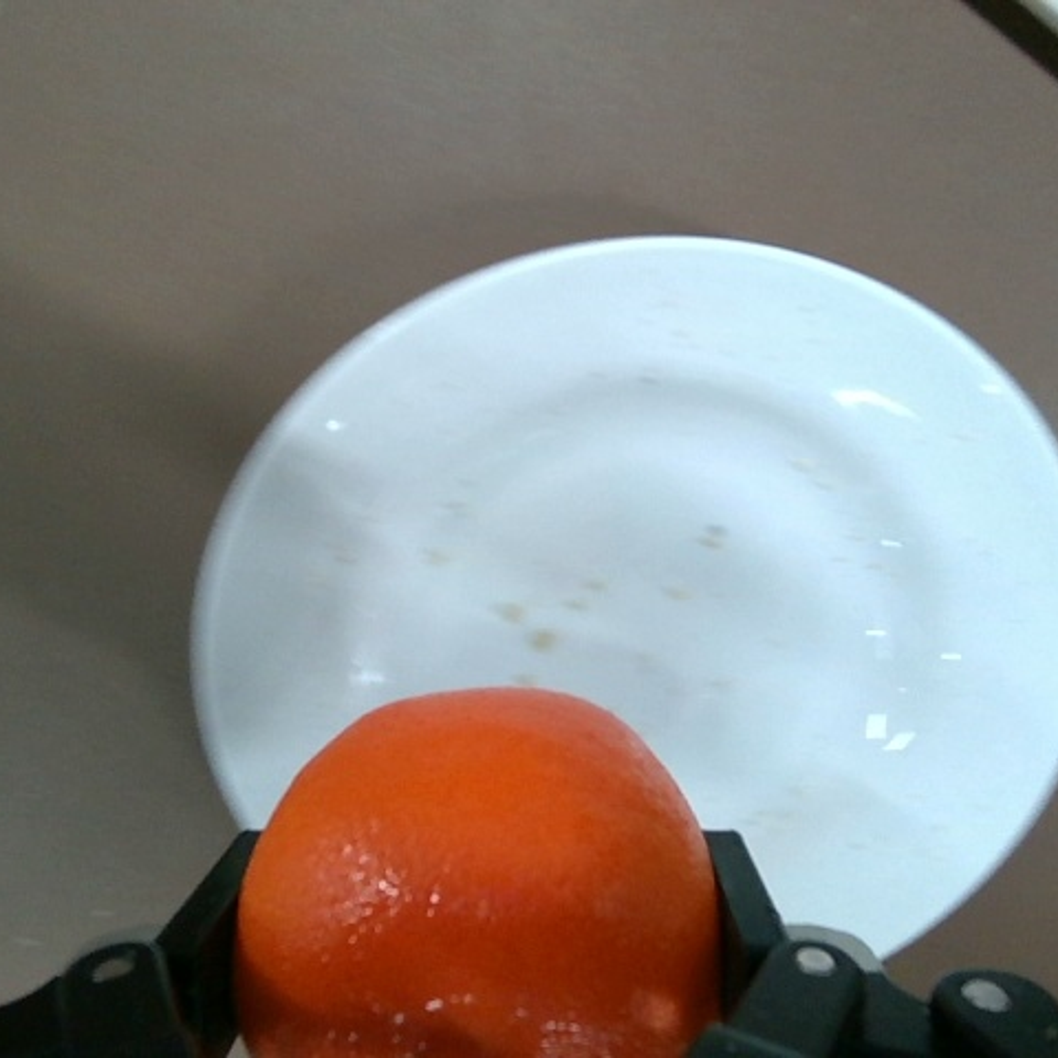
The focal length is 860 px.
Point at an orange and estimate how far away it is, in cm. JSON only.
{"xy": [481, 876], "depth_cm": 11.6}
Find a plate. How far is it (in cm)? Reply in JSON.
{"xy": [702, 486], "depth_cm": 22.8}
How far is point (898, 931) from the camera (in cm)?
25.6
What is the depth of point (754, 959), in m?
0.12
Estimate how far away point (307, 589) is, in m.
0.22
